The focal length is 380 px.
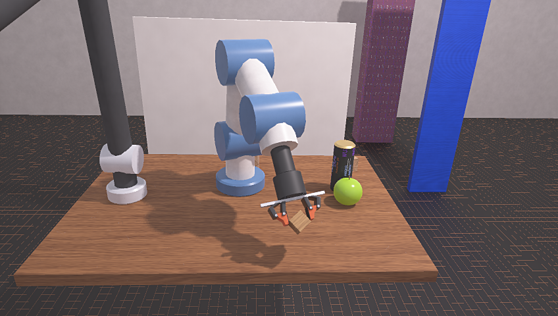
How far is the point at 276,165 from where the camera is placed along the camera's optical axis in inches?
28.80

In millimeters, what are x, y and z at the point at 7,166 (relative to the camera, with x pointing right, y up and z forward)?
(-1730, -57, 2419)

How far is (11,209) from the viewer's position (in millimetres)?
1971

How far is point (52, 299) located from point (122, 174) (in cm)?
85.9

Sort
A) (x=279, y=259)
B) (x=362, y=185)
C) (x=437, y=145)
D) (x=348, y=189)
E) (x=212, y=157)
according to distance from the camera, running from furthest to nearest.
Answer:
(x=437, y=145) → (x=212, y=157) → (x=362, y=185) → (x=348, y=189) → (x=279, y=259)

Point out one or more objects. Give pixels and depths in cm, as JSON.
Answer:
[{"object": "can", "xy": [342, 161], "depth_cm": 94.4}, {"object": "block", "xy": [299, 222], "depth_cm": 69.3}]

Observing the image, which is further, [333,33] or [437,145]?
[437,145]

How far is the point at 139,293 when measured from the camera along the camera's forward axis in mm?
1454

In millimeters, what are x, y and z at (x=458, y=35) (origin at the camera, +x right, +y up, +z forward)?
(908, 619, 1913)

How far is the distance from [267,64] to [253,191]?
31.9cm

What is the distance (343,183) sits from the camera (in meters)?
0.911

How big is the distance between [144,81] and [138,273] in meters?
0.928

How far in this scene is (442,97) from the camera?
6.695ft

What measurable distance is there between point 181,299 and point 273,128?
98.7 centimetres

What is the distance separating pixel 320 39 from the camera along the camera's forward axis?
55.24 inches

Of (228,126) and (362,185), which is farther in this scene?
(362,185)

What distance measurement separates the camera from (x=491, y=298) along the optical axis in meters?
1.489

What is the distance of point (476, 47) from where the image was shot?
1943 mm
